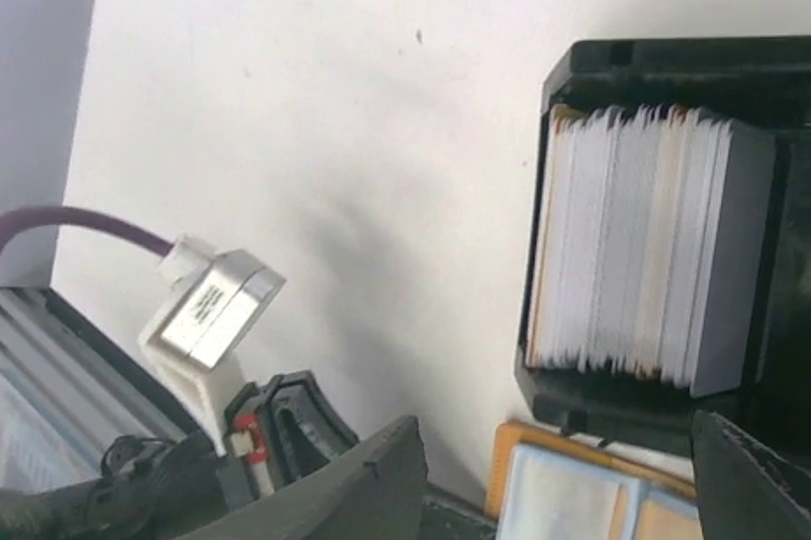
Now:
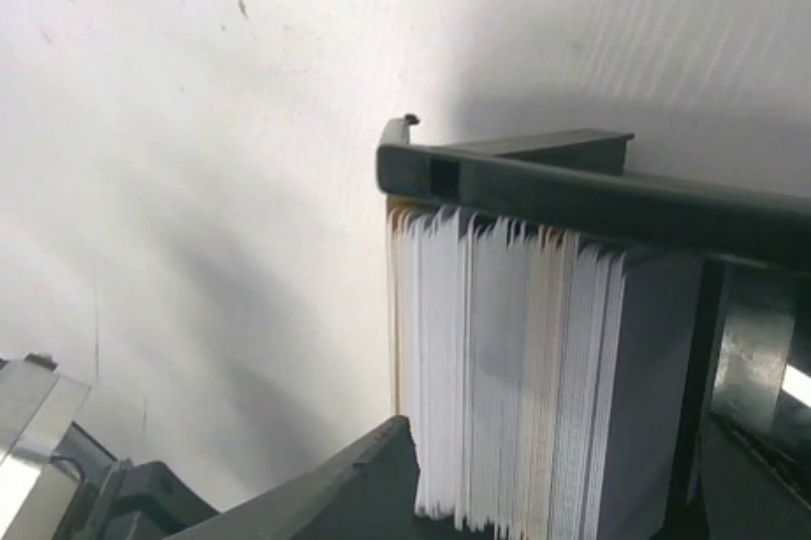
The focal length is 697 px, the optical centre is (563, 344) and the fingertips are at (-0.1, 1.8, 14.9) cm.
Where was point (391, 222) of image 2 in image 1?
[555, 128]
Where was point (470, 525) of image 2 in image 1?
[592, 364]
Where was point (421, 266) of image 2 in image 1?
[575, 155]
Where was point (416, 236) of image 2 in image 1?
[573, 134]
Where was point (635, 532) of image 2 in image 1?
[723, 374]
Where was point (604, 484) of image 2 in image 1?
[706, 314]
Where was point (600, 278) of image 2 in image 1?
[712, 138]
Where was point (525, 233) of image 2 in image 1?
[658, 116]
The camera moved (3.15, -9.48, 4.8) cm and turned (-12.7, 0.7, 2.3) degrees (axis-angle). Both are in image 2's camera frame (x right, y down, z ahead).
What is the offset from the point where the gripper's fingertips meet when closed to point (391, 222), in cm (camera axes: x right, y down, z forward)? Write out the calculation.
Match in image 1: (555, 128)
Lens distortion: small
With the camera's turn undone = (555, 128) rotated by (12.7, -0.7, -2.3) degrees = (532, -56)
Shift in y = -56 - 222 = -278 px
Pixels from centre = -56 - 344 = -400 px
Depth = (focal length * move down - pixels from centre * move ahead) / shift = (697 * (-9.48) - (-400) * 4.8) / (-278) = (-6607.56 - (-1920)) / (-278) = -4687.56 / (-278) = 16.9 cm
Right of the camera = (x - centre x) * depth / focal length = (391 - 563) * 16.9 / 697 = -4.2 cm
Down from the camera = (y - centre y) * depth / focal length = (222 - 344) * 16.9 / 697 = -3.0 cm
Offset = (right, down, depth) - fingertips = (-4.2, -3.0, 16.9) - (-0.1, 1.8, 14.9) = (-4.1, -4.8, 2.0) cm
Between the fingers? no
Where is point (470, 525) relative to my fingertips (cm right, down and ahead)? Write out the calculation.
Match in image 1: (592, 364)
Lens distortion: small
With the camera's turn undone = (592, 364) rotated by (12.7, -0.7, -2.3) degrees = (582, 207)
Shift in y = 207 - 525 = -318 px
Pixels from centre = 207 - 344 = -137 px
Depth = (focal length * move down - pixels from centre * move ahead) / shift = (697 * (-9.48) - (-137) * 4.8) / (-318) = (-6607.56 - (-657.6)) / (-318) = -5949.96 / (-318) = 18.7 cm
Right of the camera = (x - centre x) * depth / focal length = (470 - 563) * 18.7 / 697 = -2.5 cm
Down from the camera = (y - centre y) * depth / focal length = (525 - 344) * 18.7 / 697 = 4.9 cm
Offset = (right, down, depth) - fingertips = (-2.5, 4.9, 18.7) - (-0.1, 1.8, 14.9) = (-2.4, 3.1, 3.8) cm
Between the fingers? no
